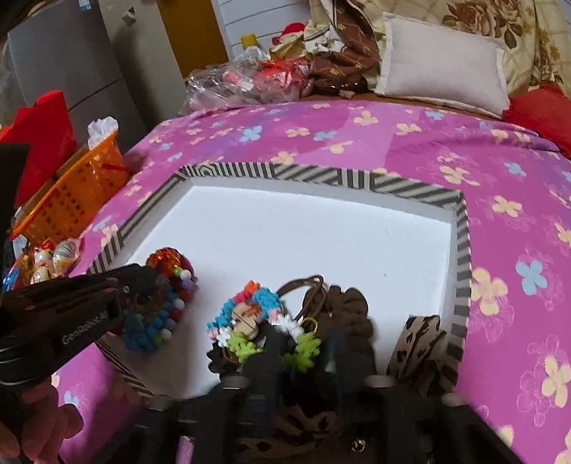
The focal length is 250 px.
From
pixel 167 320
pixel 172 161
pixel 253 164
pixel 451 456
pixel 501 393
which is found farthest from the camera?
pixel 172 161

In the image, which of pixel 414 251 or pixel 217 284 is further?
pixel 217 284

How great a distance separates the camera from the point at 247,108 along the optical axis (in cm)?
63.5

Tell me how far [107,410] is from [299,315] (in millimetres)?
191

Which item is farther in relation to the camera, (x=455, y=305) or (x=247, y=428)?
(x=455, y=305)

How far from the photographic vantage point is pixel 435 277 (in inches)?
6.30

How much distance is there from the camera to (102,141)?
1.278 ft

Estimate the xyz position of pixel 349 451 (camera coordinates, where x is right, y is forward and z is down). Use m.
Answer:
(0.032, 0.092, 0.114)

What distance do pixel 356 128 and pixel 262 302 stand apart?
328 millimetres

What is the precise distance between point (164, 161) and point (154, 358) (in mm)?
430

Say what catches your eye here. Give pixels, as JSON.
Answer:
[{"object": "bracelets", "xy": [249, 319]}]

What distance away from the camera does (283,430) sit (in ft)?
0.303

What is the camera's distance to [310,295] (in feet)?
0.511

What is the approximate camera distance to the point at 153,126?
1475 mm

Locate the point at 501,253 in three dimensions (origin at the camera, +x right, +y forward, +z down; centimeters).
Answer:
(18.6, 15.9, 1.0)

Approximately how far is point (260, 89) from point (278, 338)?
31.22 inches

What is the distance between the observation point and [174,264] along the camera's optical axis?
0.209 meters

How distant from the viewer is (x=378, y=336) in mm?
141
